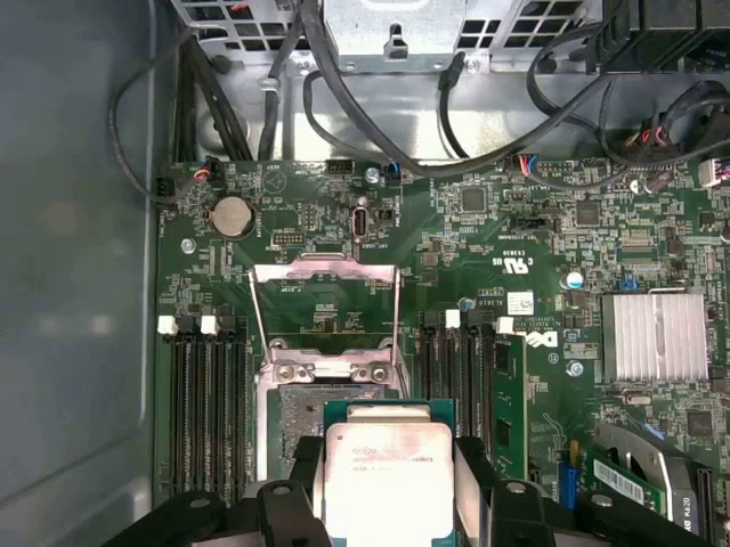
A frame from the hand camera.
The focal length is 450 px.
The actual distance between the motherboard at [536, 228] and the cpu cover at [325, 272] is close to 10.8 cm.
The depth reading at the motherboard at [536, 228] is 22.6 cm.
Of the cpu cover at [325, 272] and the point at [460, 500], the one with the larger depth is the cpu cover at [325, 272].
